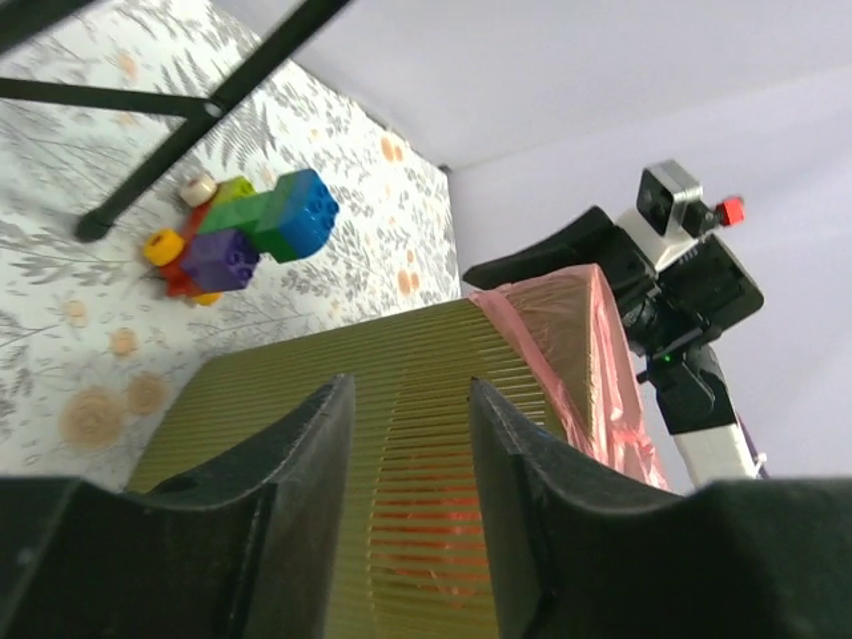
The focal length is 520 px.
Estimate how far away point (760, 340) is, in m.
0.838
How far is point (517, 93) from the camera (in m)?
0.785
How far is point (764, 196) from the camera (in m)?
0.837
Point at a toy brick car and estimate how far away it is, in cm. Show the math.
Pixel: (234, 225)
Edges: (155, 264), (322, 183)
Size in pixels = √((322 − 155)² + (264 − 183)²) = 186 px
Real size ≈ 13.5 cm
Distance from the camera = focal length × real size / size in pixels = 520 × 13.5 / 186 = 37.7 cm
